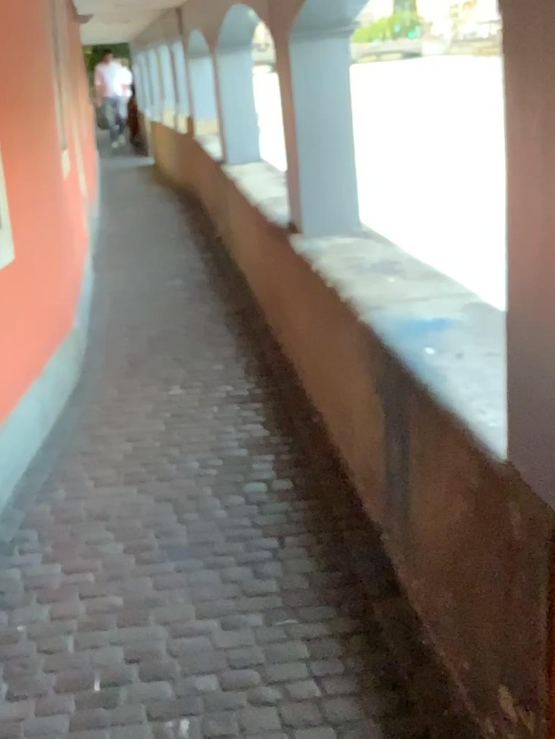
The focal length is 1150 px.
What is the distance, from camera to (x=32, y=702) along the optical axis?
2.63 m

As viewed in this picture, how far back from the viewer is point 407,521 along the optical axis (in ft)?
9.55

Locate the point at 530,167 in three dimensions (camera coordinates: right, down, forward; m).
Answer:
(0.41, -0.32, 1.87)

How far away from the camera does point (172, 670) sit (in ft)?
8.96

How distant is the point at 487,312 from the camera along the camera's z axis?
132 inches

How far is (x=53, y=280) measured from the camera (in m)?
4.92

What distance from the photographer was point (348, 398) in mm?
3924

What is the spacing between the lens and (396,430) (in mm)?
2947

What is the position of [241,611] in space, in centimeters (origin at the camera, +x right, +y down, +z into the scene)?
(-9, 63, 301)

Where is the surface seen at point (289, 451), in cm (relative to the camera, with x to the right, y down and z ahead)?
(4, 30, 415)

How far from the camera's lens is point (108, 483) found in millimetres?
3971

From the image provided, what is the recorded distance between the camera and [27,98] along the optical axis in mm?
4512

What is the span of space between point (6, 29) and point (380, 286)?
1.78m
